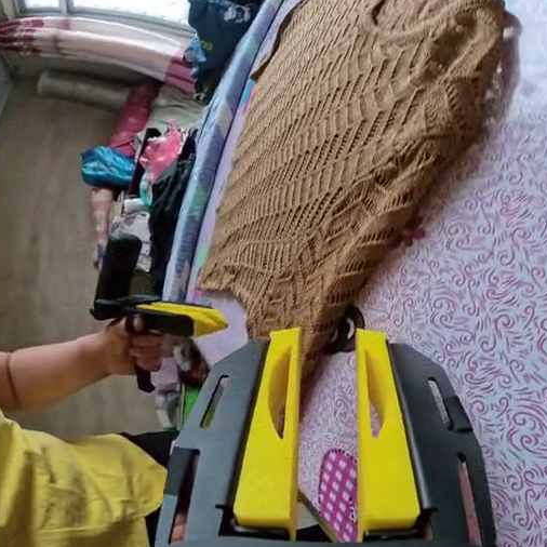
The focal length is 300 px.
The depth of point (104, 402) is 224cm.
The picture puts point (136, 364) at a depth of 38cm.
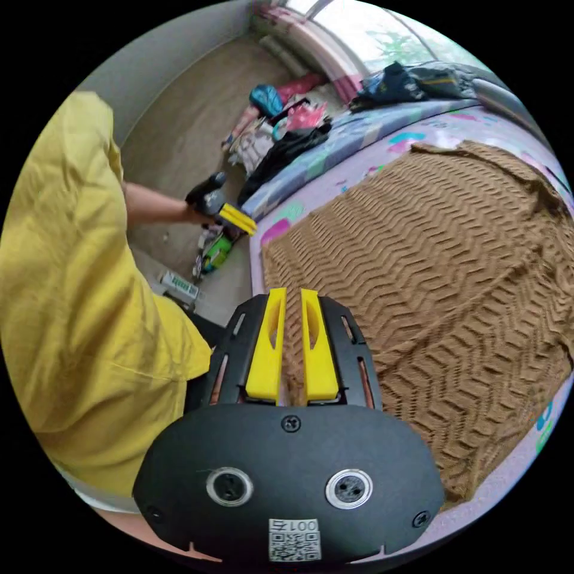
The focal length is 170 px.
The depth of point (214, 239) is 214cm.
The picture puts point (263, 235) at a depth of 50cm.
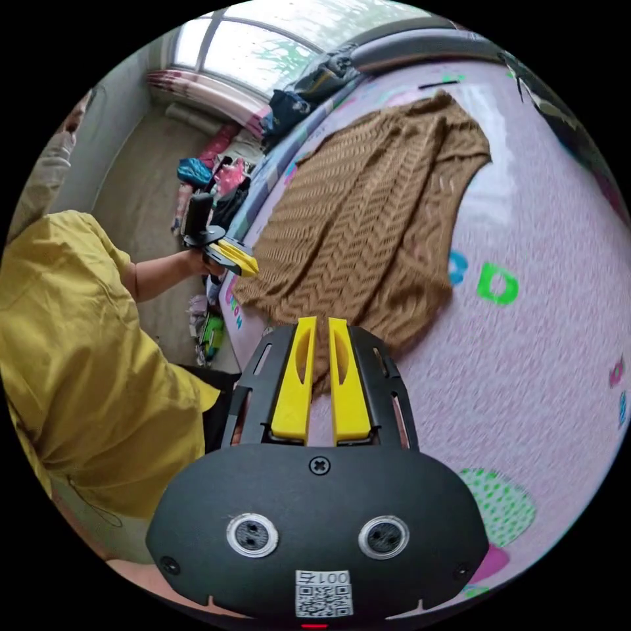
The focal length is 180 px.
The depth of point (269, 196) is 64cm.
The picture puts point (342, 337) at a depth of 10cm.
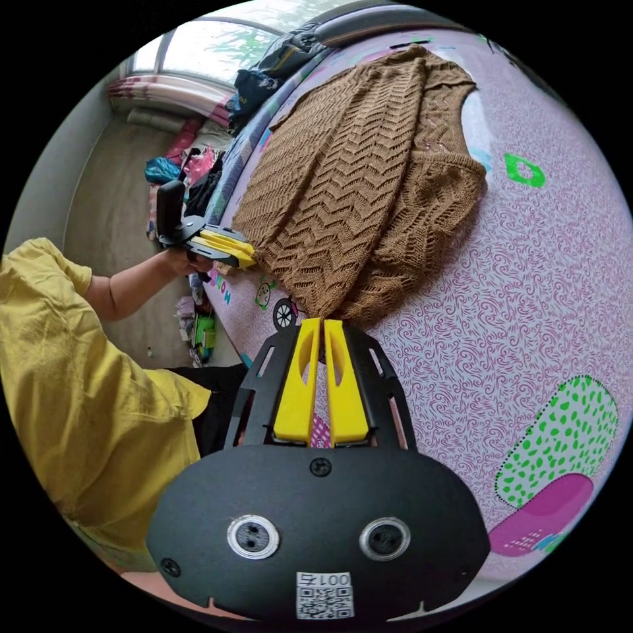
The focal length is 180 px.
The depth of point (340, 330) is 11cm.
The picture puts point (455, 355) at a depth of 11cm.
